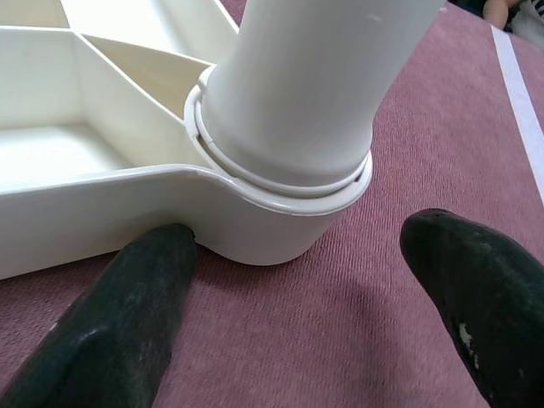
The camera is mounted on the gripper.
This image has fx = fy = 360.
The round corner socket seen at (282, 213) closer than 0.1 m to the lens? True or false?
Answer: true
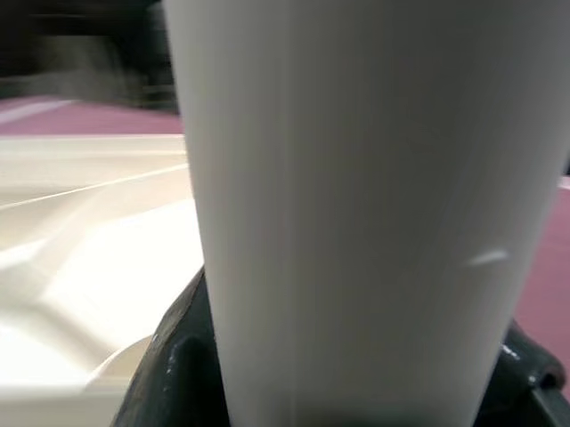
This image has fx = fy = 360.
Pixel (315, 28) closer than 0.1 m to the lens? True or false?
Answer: true
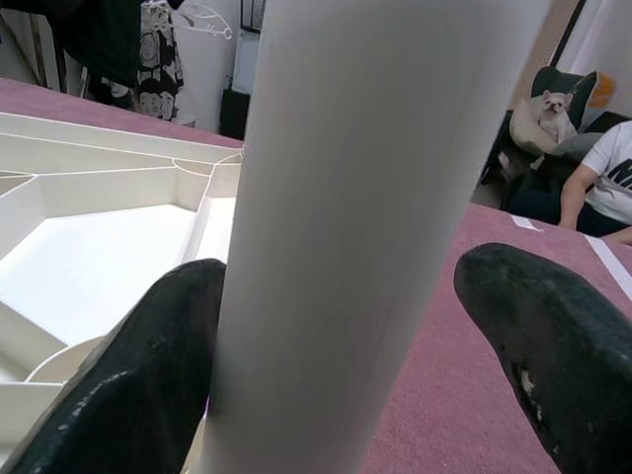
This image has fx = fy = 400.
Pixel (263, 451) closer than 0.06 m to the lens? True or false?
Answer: false
